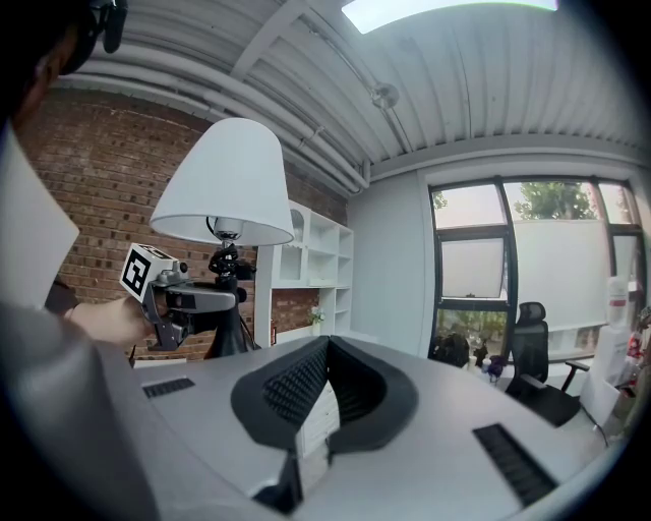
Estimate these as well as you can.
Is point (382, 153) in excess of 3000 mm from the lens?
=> no
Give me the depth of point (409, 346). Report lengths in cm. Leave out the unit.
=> 150.5
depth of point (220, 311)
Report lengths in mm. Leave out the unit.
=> 190
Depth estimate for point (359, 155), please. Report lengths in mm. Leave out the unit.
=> 1796
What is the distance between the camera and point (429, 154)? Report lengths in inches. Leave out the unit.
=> 56.2
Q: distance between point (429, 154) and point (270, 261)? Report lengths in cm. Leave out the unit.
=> 210.4
